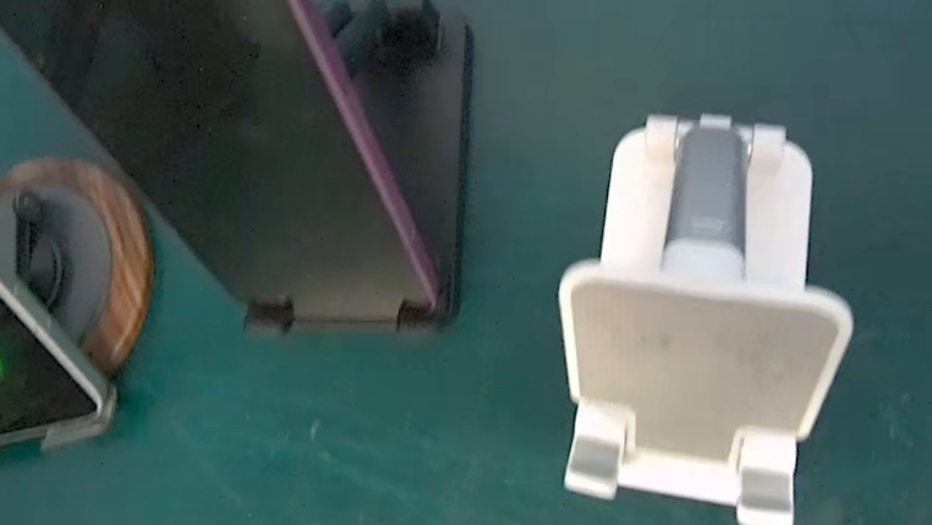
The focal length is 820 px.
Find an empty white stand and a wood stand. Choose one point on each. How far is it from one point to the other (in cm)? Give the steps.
Empty white stand: at (701, 324), depth: about 19.1 cm
Wood stand: at (125, 280), depth: about 30.8 cm
Offset in the image plane: about 18.9 cm
Depth offset = 30.8 - 19.1 = 11.7 cm
Straight-line distance = sqrt(offset in the image plane^2 + depth offset^2) = sqrt(18.9^2 + 11.7^2) = 22.2 cm
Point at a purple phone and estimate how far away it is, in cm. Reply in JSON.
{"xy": [219, 121], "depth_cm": 19.6}
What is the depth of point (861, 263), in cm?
27.3
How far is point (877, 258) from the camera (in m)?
0.272
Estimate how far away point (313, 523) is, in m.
0.284
